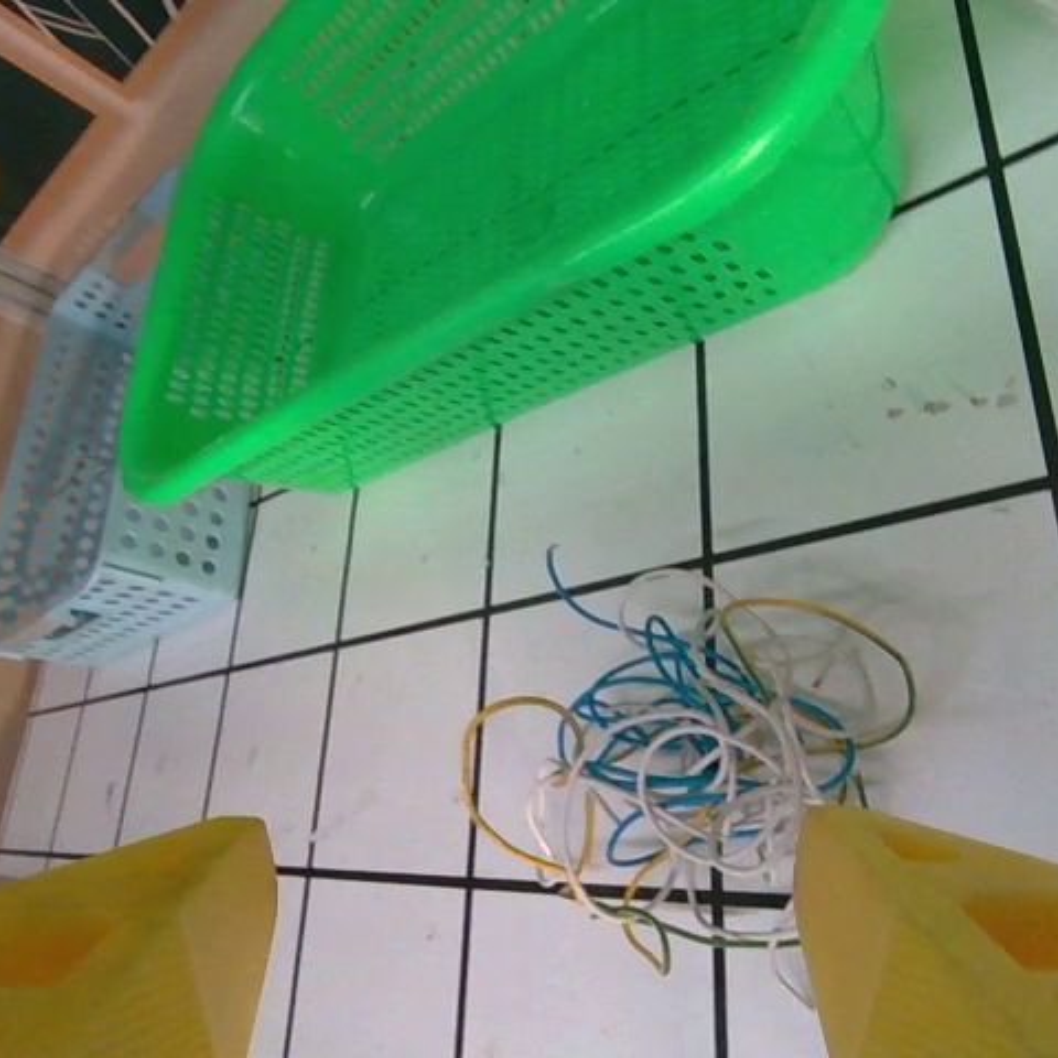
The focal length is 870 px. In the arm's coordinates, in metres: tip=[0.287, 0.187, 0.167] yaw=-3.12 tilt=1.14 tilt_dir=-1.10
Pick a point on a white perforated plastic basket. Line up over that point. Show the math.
White perforated plastic basket: pixel (93, 574)
Where the gripper would land: (1012, 927)
Offset right in the image ≈ -0.346 m
Offset up in the image ≈ 0.177 m
Image right, in the arm's axes = (cos(yaw), sin(yaw)) = (cos(-3.12), sin(-3.12)) = (-1.000, -0.022)
Image up, in the arm's axes = (-sin(yaw), cos(yaw)) = (0.022, -1.000)
Move = offset right × image right + offset up × image up = -0.346 × (-1.000, -0.022) + 0.177 × (0.022, -1.000) = (0.350, -0.169) m
Target = tip + move = (0.287, 0.187) + (0.350, -0.169) = (0.637, 0.018) m
Distance to move = √(0.350² + (-0.169)²) = 0.389 m
Lined up before moving (within 0.02 m)? 0.389 ≥ 0.02, so no
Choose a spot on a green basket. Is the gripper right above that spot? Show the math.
Green basket: pixel (455, 210)
Where the gripper would land: (1012, 927)
Offset right in the image ≈ -0.167 m
Offset up in the image ≈ 0.345 m
Image right, in the arm's axes = (cos(yaw), sin(yaw)) = (cos(-3.12), sin(-3.12)) = (-1.000, -0.022)
Image up, in the arm's axes = (-sin(yaw), cos(yaw)) = (0.022, -1.000)
Move = offset right × image right + offset up × image up = -0.167 × (-1.000, -0.022) + 0.345 × (0.022, -1.000) = (0.175, -0.341) m
Target = tip + move = (0.287, 0.187) + (0.175, -0.341) = (0.462, -0.154) m
Distance to move = √(0.175² + (-0.341)²) = 0.383 m
Lined up (within 0.02 m)? 0.383 ≥ 0.02, so no
